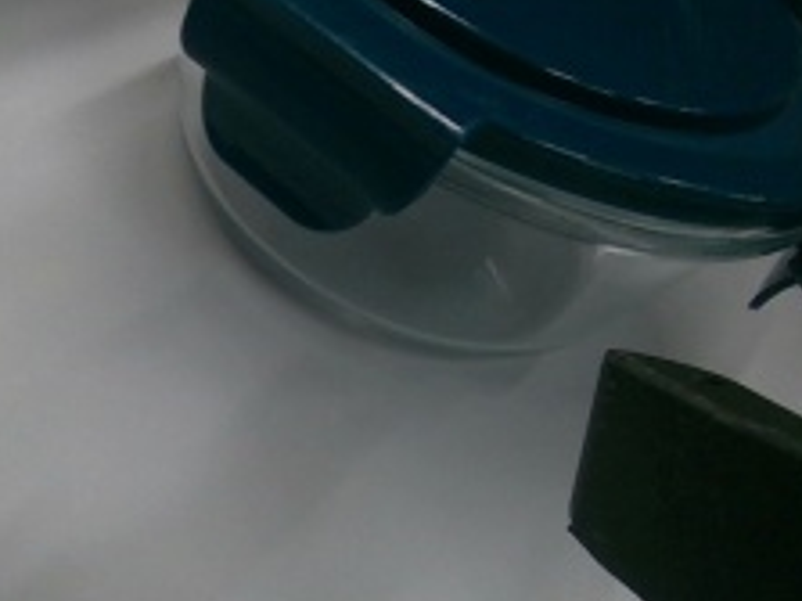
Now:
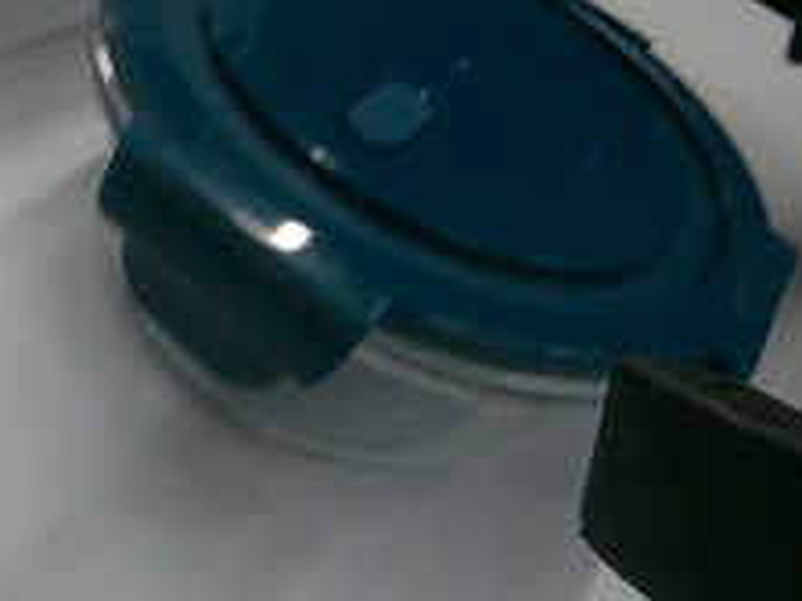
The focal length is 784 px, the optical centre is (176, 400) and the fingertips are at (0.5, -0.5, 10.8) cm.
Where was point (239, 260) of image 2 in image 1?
[330, 74]
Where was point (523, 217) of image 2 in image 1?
[624, 56]
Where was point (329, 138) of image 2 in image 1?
out of view
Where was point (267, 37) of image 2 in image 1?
out of view
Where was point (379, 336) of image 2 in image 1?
[473, 161]
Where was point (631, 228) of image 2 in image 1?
[740, 79]
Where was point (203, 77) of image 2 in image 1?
out of view
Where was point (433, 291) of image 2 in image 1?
[533, 117]
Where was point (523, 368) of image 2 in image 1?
[631, 202]
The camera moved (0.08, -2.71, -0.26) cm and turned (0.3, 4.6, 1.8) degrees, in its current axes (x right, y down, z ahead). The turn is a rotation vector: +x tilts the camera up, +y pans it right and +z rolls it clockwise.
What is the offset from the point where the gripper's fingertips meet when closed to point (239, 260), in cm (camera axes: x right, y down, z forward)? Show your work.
In image 1: (330, 74)
Lens distortion: small
Corrected for the turn = (330, 74) rotated by (-0.3, -4.6, -1.8) degrees = (255, 79)
Parallax in y = 79 − 260 = -181 px
Pixels from centre = 79 − 400 = -321 px
Depth = (focal length × move down − pixels from centre × move ahead) / parallax = (784 × (-2.71) − (-321) × (-0.26)) / (-181) = (-2124.64 − 83.46) / (-181) = -2208.1 / (-181) = 12.2 cm
Right of the camera = (x − centre x) × depth / focal length = (239 − 176) × 12.2 / 784 = 1.0 cm
Down from the camera = (y − centre y) × depth / focal length = (260 − 400) × 12.2 / 784 = -2.2 cm
Offset = (right, down, depth) − fingertips = (1.0, -2.2, 12.2) − (0.5, -0.5, 10.8) = (0.5, -1.7, 1.4) cm
Would closing now pinch that exact spot? no
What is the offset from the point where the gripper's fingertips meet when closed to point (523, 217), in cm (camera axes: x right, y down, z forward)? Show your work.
In image 1: (624, 56)
Lens distortion: small
Corrected for the turn = (624, 56) rotated by (-0.3, -4.6, -1.8) degrees = (533, 62)
Parallax in y = 62 − 217 = -155 px
Pixels from centre = 62 − 400 = -338 px
Depth = (focal length × move down − pixels from centre × move ahead) / parallax = (784 × (-2.71) − (-338) × (-0.26)) / (-155) = (-2124.64 − 87.88) / (-155) = -2212.52 / (-155) = 14.3 cm
Right of the camera = (x − centre x) × depth / focal length = (523 − 176) × 14.3 / 784 = 6.3 cm
Down from the camera = (y − centre y) × depth / focal length = (217 − 400) × 14.3 / 784 = -3.3 cm
Offset = (right, down, depth) − fingertips = (6.3, -3.3, 14.3) − (0.5, -0.5, 10.8) = (5.8, -2.8, 3.5) cm
Would closing now pinch that exact spot? no
